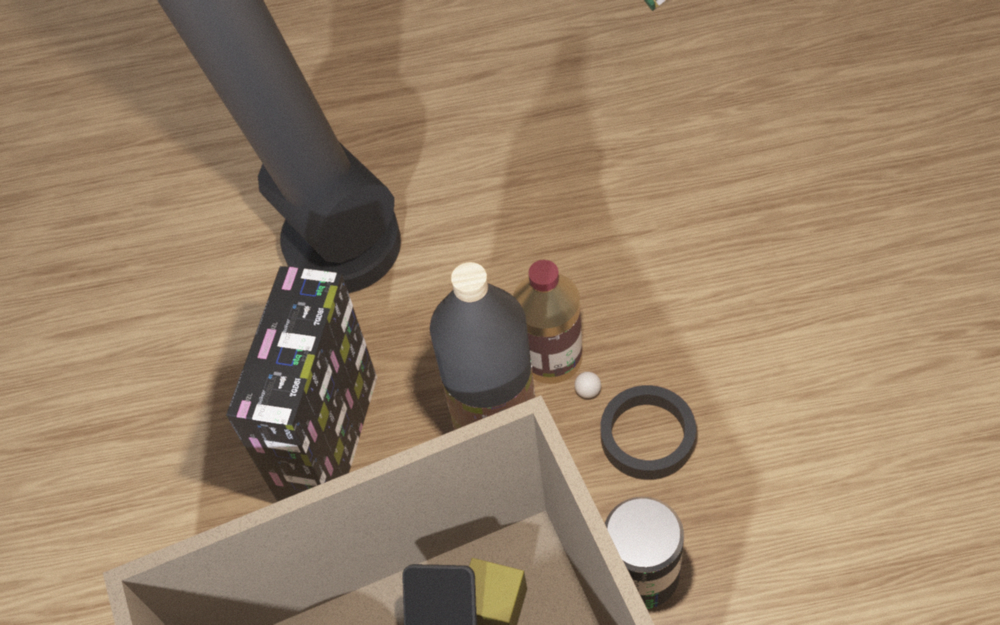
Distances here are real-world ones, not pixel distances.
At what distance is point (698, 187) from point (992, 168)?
0.34 meters

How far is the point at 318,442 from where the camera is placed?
1.18 metres

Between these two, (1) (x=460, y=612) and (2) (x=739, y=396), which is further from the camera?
(2) (x=739, y=396)

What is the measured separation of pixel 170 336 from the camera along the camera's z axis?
1.41 m

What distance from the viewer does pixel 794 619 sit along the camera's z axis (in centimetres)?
117.4

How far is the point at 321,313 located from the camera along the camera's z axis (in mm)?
1157

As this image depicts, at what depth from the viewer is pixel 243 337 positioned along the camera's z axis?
4.586 ft

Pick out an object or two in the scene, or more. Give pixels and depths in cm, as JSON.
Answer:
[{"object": "box", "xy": [304, 383], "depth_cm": 111.7}, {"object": "block", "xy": [498, 593], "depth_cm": 115.5}]

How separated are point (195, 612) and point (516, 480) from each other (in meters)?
0.32

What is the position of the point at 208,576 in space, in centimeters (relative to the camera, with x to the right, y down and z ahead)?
(-25.6, 23.2, 107.3)

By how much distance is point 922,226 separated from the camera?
4.599 feet

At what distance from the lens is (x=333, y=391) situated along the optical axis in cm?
120.5

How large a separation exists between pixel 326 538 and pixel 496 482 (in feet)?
0.55

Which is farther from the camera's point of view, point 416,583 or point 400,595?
point 400,595

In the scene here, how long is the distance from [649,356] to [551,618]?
0.31m

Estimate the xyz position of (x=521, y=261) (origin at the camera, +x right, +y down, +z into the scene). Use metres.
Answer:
(0.025, -0.060, 1.422)

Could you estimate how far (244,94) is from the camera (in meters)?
1.14

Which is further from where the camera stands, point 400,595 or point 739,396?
point 739,396
